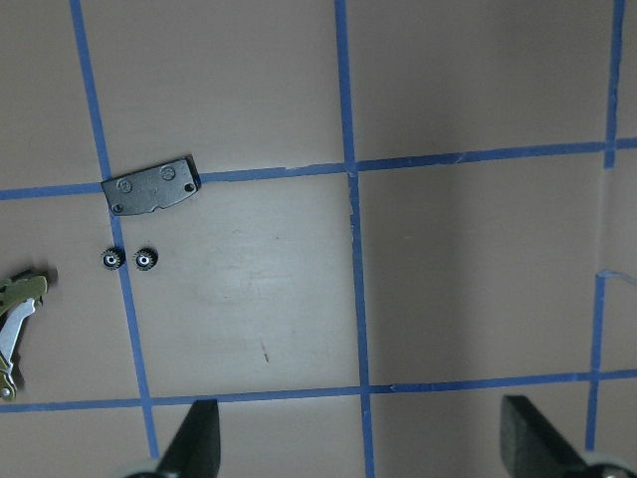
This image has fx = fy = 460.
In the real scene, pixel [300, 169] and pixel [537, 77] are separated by 23.4 centimetres, point to point.
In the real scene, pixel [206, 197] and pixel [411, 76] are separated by 22.6 centimetres, point to point.
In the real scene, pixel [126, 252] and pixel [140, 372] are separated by 13.6 centimetres, point to point.
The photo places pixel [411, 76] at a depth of 42.3 centimetres.
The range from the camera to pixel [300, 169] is 44.7 centimetres.
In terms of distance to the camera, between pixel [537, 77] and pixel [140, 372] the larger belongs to pixel [140, 372].
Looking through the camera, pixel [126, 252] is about 47.2 centimetres away.
